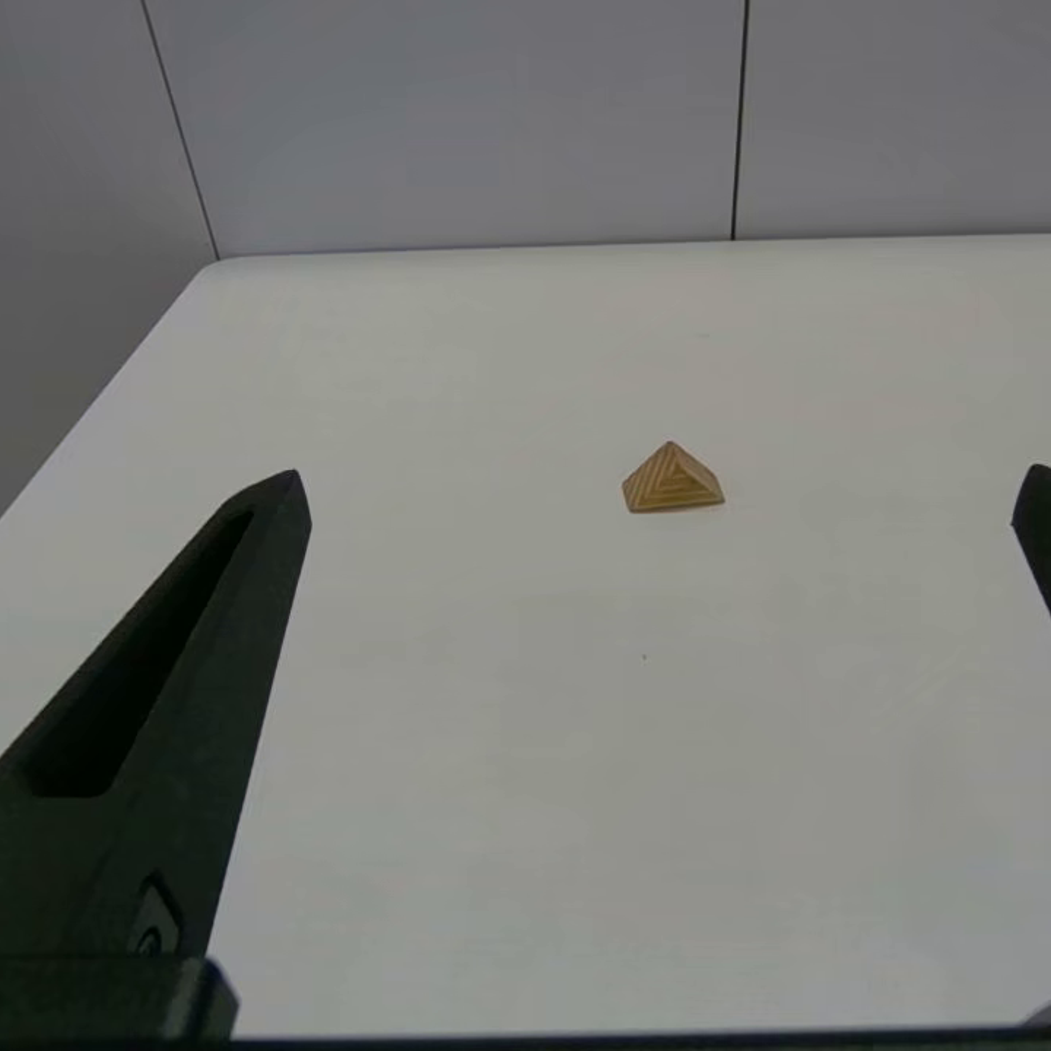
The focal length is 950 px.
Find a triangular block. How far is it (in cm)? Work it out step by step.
Location: (670, 480)
Opposite edges: (623, 483), (710, 470)
Size in the image = sqrt((710 - 623)^2 + (483 - 470)^2) = 88 px
Real size ≈ 4.3 cm
Distance = focal length * real size / size in the image = 950 * 4.3 / 88 = 46.4 cm
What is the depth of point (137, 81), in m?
0.64
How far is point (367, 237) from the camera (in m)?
0.71
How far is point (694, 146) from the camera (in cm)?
67.1
